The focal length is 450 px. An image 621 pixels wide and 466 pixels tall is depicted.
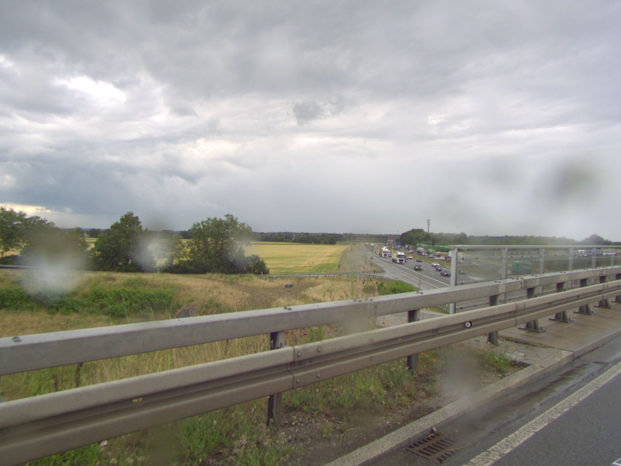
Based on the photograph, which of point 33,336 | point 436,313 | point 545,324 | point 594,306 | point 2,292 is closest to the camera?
point 545,324

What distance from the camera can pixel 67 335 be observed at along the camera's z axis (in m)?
52.1

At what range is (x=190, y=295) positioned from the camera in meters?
68.8

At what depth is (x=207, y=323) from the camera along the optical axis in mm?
57223

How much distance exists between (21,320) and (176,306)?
21.4m

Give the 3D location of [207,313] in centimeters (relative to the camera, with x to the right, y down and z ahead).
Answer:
(-1476, 1107, 6281)

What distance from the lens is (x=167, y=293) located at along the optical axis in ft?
224

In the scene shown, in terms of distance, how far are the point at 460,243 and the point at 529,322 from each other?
1541mm

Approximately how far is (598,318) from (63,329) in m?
60.9

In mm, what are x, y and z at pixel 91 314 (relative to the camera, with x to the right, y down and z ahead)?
(-33271, 11956, 65394)

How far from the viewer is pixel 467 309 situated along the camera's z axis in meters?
7.90

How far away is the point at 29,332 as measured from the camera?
52.7 meters

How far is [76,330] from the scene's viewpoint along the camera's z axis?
179 feet

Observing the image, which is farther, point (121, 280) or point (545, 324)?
point (121, 280)

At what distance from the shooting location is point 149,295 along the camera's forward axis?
68051 millimetres

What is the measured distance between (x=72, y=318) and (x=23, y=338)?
1392cm

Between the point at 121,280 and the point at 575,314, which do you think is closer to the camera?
the point at 575,314

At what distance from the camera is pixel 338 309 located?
8.87 metres

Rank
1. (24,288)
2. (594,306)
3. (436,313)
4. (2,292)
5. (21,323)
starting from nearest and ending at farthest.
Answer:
(436,313), (594,306), (21,323), (2,292), (24,288)

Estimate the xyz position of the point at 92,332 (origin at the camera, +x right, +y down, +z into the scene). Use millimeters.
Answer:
(-27468, 12073, 54322)

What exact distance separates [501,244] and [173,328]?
2173 inches

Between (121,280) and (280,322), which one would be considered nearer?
(280,322)

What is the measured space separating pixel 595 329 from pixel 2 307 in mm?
79946
